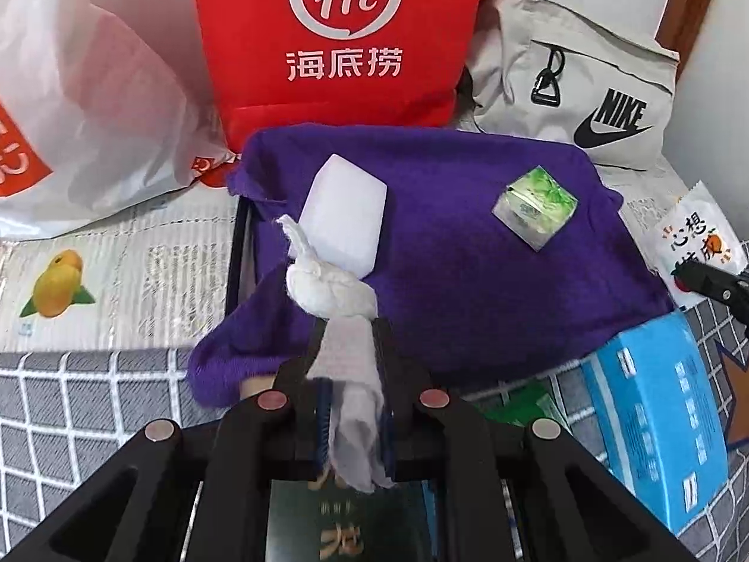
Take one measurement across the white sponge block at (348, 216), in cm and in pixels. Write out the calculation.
True size ≈ 5.5 cm
Endpoints: (308, 195), (380, 234)
Size in pixels = √((380 - 308)² + (234 - 195)²) = 82 px
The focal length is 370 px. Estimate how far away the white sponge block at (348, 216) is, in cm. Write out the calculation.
Depth = focal length · true size / size in pixels = 370 · 5.5 / 82 = 24.8 cm
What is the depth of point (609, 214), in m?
0.281
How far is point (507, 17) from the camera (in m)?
0.287
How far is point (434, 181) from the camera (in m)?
0.318
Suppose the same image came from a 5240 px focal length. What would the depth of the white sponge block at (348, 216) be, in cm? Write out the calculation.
Depth = focal length · true size / size in pixels = 5240 · 5.5 / 82 = 351.5 cm
